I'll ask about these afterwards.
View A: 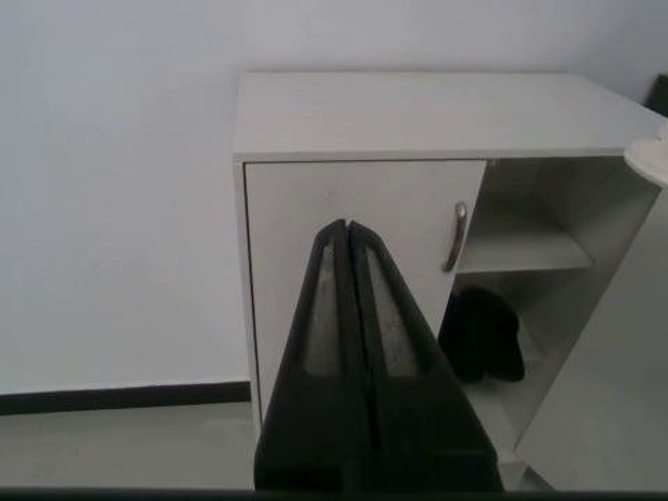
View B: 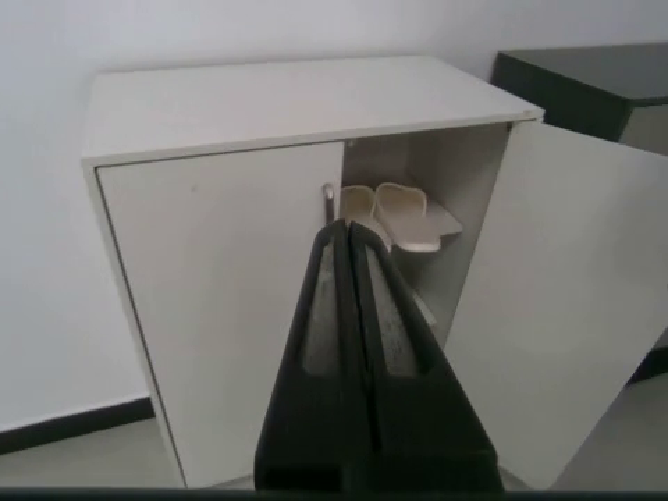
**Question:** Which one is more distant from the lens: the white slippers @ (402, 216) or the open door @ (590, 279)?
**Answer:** The white slippers

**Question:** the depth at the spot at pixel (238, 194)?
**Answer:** 18.7 inches

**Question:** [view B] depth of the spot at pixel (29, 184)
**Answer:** 26.4 inches

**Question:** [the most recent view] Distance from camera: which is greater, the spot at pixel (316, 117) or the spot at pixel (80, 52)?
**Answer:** The spot at pixel (80, 52)

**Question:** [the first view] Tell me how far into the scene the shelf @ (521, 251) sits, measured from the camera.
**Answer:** 27.6 inches

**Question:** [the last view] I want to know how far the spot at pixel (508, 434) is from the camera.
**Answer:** 33.1 inches

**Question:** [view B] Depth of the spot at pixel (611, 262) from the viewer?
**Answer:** 23.2 inches

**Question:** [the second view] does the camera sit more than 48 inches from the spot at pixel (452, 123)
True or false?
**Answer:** False

